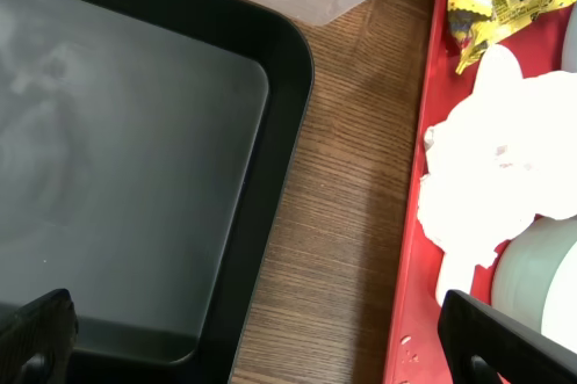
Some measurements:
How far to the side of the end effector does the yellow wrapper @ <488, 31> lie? right: 12.0cm
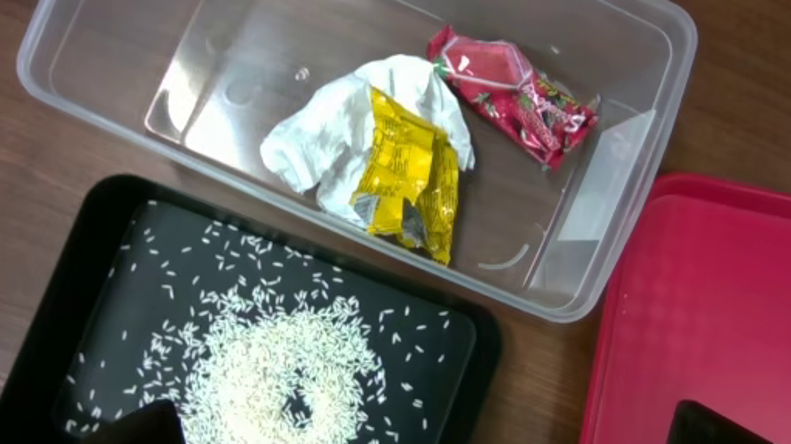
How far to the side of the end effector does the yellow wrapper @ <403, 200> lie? left: 1.6cm
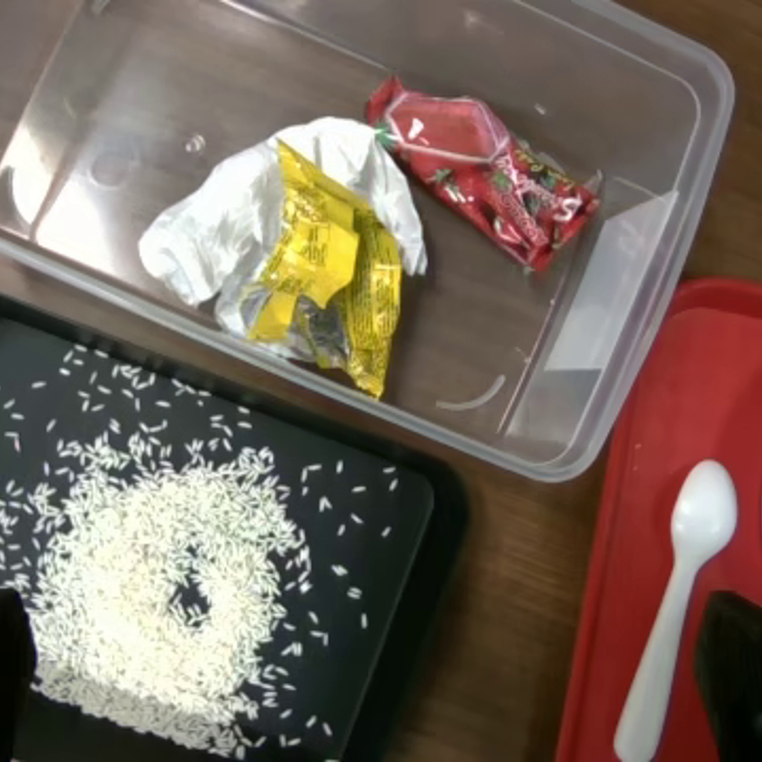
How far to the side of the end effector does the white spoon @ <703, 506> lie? right: 17.0cm
